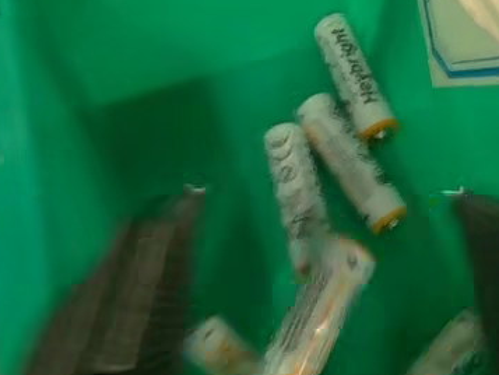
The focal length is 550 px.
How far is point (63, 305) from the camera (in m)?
0.066
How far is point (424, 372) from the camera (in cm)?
15.7
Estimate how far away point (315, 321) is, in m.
0.156
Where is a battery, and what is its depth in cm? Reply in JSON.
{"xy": [344, 154], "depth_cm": 19.4}
